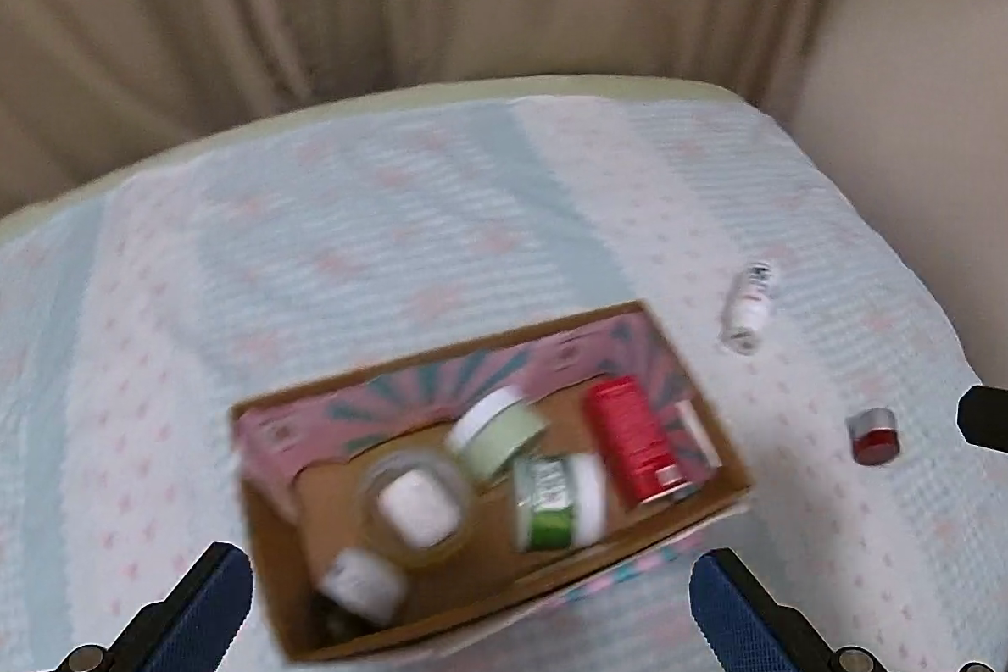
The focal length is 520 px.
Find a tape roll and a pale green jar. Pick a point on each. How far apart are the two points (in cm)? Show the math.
Tape roll: at (419, 511), depth ≈ 37.8 cm
Pale green jar: at (499, 430), depth ≈ 37.6 cm
Gap across the image ≈ 8.4 cm
Depth gap = 37.8 - 37.6 = 0.2 cm
Straight-line distance = √(gap across the image² + depth gap²) = √(8.4² + 0.2²) = 8.4 cm
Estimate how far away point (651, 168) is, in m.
0.625
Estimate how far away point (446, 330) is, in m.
0.483
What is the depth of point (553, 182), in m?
0.598
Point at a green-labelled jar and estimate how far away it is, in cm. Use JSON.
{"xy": [559, 502], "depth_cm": 34.1}
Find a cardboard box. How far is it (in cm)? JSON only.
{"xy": [491, 477], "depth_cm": 37.7}
